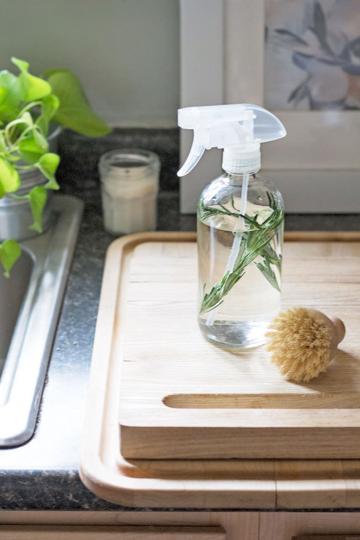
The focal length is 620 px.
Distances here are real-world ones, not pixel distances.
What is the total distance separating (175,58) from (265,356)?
589mm

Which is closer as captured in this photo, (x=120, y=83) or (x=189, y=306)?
(x=189, y=306)

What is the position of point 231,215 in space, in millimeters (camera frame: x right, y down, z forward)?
(52, -56, 626)

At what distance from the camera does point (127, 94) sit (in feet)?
3.47

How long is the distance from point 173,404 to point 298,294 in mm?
244

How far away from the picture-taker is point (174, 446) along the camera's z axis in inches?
21.8

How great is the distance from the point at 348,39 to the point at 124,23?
1.16ft

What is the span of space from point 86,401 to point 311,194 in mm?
560

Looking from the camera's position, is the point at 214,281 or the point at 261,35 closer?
the point at 214,281

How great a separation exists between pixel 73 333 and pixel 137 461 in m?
0.23

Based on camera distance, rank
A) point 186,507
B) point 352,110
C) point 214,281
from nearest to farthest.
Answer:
point 186,507 → point 214,281 → point 352,110

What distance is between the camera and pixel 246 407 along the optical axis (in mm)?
586

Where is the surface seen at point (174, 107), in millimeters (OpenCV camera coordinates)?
(-9, -281, 1065)

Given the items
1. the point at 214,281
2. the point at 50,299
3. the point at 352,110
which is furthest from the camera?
the point at 352,110

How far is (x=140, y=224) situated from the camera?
0.95 metres

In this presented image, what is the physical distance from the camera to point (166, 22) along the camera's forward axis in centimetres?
100

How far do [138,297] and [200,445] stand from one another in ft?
0.79

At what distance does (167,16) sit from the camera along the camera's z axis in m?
1.00

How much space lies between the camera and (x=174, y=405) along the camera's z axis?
0.59 m

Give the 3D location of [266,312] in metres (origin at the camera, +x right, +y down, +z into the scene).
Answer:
(0.09, 0.05, 0.66)

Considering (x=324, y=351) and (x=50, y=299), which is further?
(x=50, y=299)

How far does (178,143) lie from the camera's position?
3.47 ft

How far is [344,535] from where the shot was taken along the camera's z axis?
56cm
